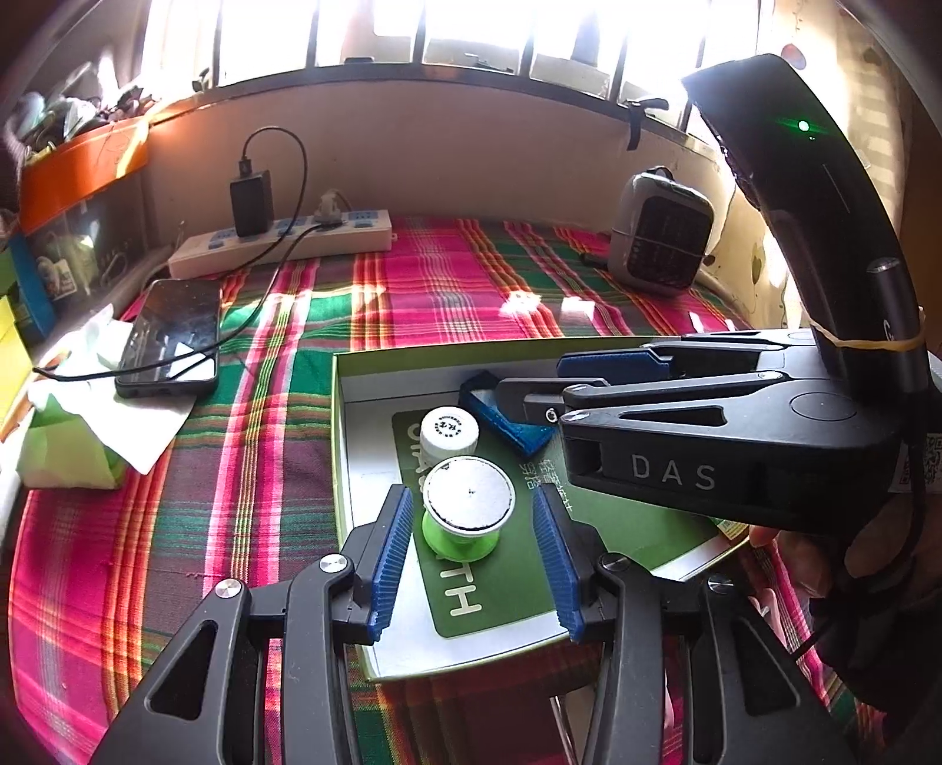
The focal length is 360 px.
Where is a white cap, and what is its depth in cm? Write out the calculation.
Location: (449, 431)
Edges: (420, 441), (477, 424)
Apparent size = sqrt((477 - 420)^2 + (441 - 424)^2) = 59 px
True size: about 2.8 cm
Distance from the camera = focal length * true size / apparent size = 360 * 2.8 / 59 = 17.1 cm
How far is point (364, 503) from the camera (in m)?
0.154
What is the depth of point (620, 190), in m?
0.459
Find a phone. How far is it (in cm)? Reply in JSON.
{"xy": [178, 319], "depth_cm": 20.5}
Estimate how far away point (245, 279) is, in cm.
28.9
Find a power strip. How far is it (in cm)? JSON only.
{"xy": [368, 229], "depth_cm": 33.1}
